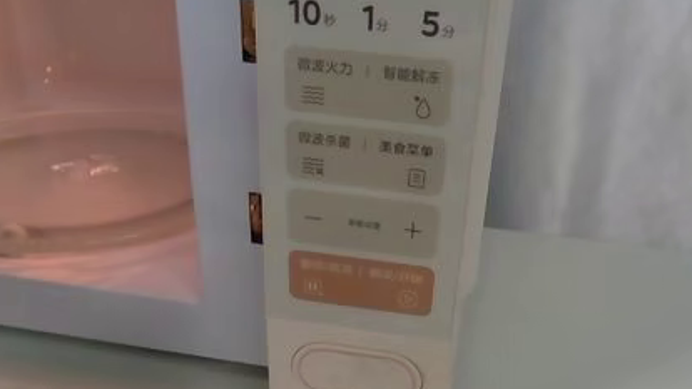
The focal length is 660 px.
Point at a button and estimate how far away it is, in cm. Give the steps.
Pixel: (345, 373)
Edges: (293, 365), (422, 384)
Apparent size = √((422 - 293)² + (384 - 365)²) = 130 px
Actual size ≈ 5.6 cm
Depth = focal length × actual size / apparent size = 660 × 5.6 / 130 = 28.4 cm
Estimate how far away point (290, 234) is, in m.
0.256
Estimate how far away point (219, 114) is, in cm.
23.8
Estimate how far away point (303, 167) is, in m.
0.242
